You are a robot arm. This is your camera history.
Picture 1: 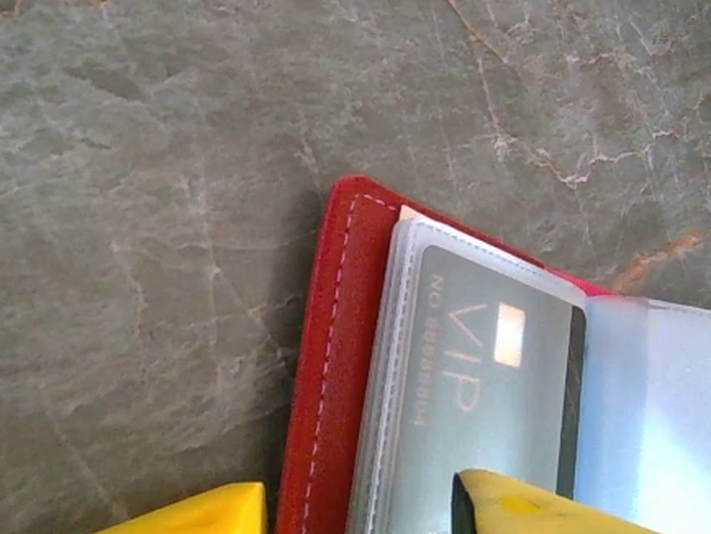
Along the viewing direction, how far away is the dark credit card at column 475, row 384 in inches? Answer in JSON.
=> {"result_in": 4.4}
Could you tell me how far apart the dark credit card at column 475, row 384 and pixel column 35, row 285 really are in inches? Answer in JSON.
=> {"result_in": 2.8}
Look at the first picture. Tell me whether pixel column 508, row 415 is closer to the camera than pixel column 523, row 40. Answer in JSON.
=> {"result": true}
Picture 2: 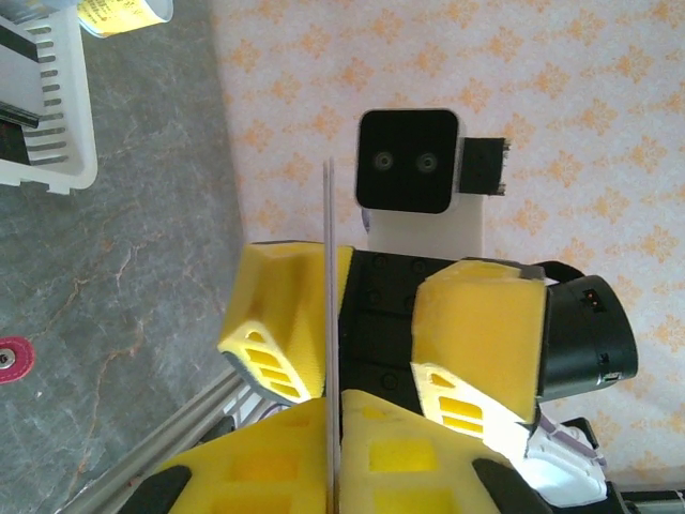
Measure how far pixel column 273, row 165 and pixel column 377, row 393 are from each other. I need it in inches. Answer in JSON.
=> {"result_in": 24.7}
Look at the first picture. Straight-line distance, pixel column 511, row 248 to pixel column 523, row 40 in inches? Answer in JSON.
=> {"result_in": 2.0}
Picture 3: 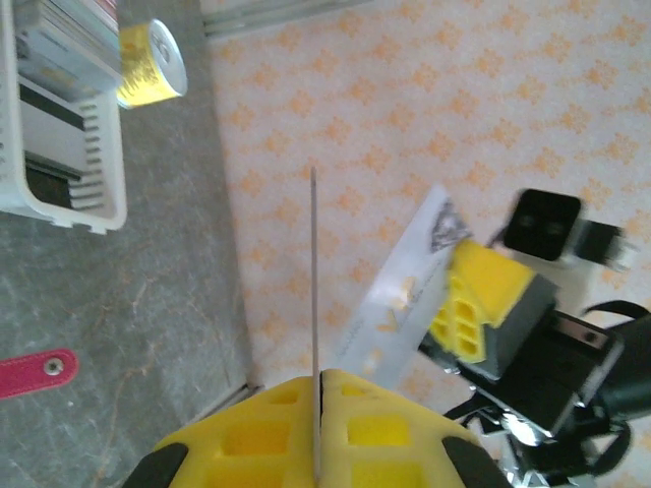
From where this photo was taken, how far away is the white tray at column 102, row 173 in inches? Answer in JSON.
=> {"result_in": 12.9}
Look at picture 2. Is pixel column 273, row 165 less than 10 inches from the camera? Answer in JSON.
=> {"result": false}
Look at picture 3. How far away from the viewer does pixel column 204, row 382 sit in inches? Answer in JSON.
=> {"result_in": 20.0}
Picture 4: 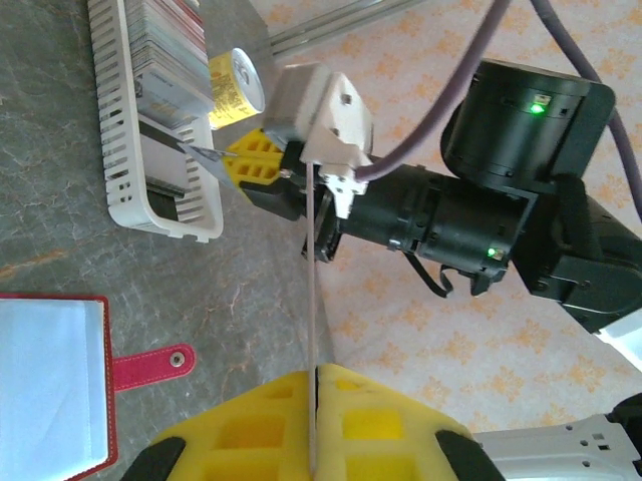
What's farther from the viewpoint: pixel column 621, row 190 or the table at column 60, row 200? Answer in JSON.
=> {"result": "pixel column 621, row 190"}
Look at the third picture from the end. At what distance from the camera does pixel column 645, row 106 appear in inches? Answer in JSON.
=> {"result_in": 25.8}
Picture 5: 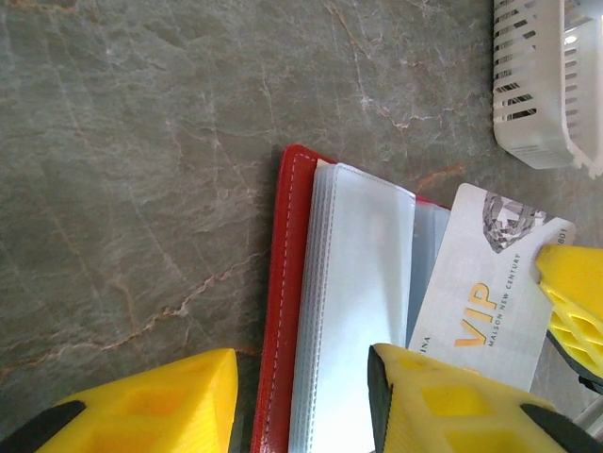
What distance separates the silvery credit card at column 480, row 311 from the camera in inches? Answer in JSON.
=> {"result_in": 5.7}
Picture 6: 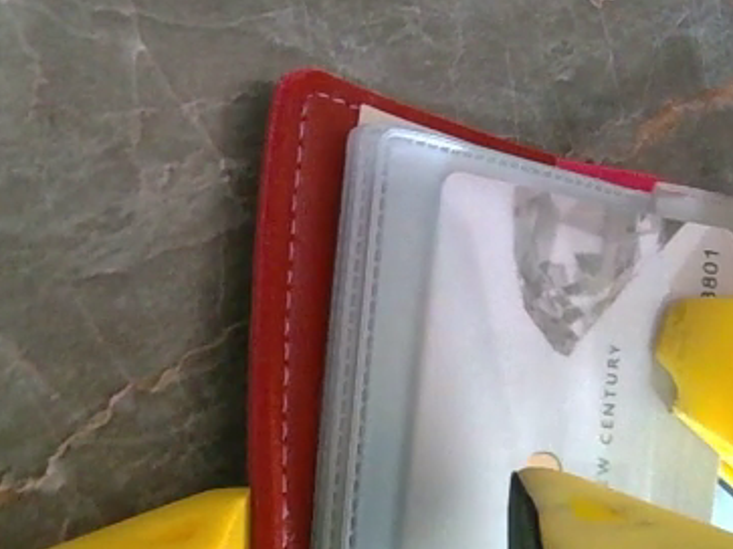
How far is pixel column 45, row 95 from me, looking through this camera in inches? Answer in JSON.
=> {"result_in": 3.3}
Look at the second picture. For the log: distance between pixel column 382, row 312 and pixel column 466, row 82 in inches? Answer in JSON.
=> {"result_in": 25.1}
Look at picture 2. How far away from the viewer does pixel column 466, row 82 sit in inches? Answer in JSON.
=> {"result_in": 27.1}
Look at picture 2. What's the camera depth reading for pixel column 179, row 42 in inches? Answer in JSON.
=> {"result_in": 21.3}
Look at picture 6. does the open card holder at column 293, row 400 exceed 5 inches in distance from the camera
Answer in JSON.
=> {"result": false}
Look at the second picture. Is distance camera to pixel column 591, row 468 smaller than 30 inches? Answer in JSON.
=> {"result": true}
